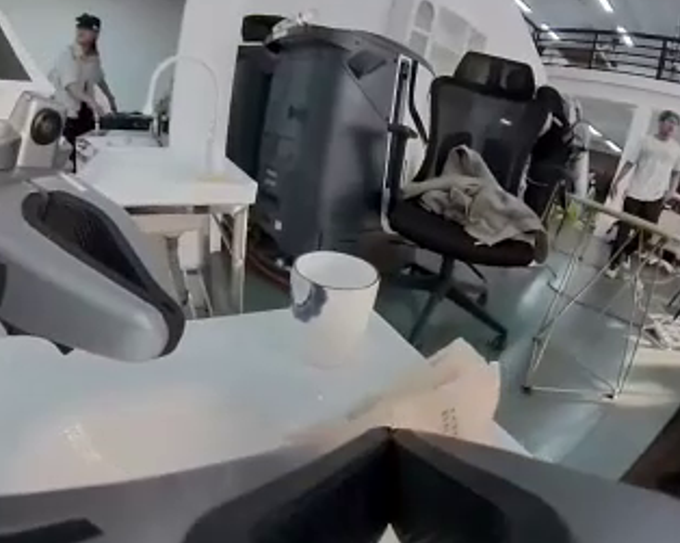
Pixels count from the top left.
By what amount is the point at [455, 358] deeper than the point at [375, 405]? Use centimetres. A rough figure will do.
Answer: 5 centimeters.
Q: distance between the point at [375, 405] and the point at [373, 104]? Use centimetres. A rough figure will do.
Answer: 121 centimeters.
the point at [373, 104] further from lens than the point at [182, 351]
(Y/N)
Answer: Y.
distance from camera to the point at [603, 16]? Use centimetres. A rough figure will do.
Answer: 382 centimeters.
